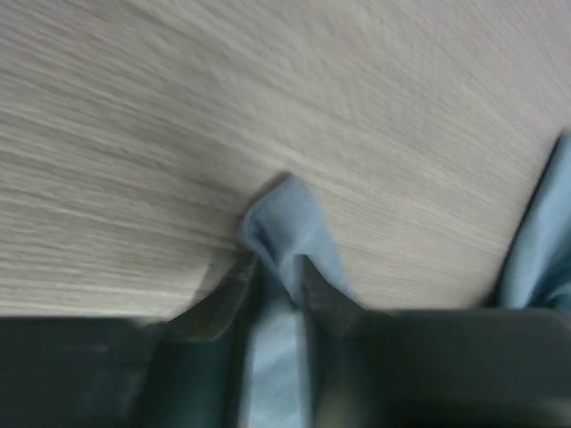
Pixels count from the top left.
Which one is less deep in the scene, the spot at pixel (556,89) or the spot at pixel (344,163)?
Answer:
I'd say the spot at pixel (344,163).
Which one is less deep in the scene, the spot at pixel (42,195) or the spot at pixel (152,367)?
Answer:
I'd say the spot at pixel (152,367).
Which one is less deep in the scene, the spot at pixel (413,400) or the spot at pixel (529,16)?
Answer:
I'd say the spot at pixel (413,400).
